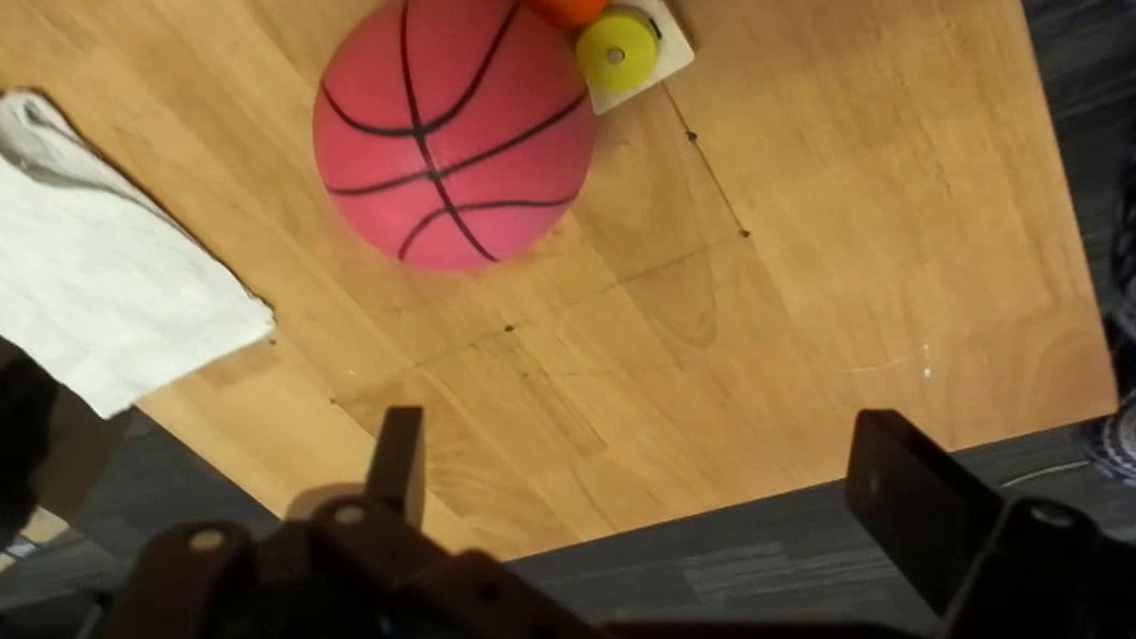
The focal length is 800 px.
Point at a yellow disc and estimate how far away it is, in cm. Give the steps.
Position in the image: (618, 41)
Endpoints: (601, 14), (635, 87)
Size in pixels = sqrt((635 - 601)^2 + (87 - 14)^2) = 81 px
Actual size ≈ 3.7 cm
Distance from the camera = focal length * actual size / size in pixels = 800 * 3.7 / 81 = 36.5 cm
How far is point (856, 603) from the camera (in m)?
2.111
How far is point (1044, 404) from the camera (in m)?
0.488
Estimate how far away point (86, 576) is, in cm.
263.1
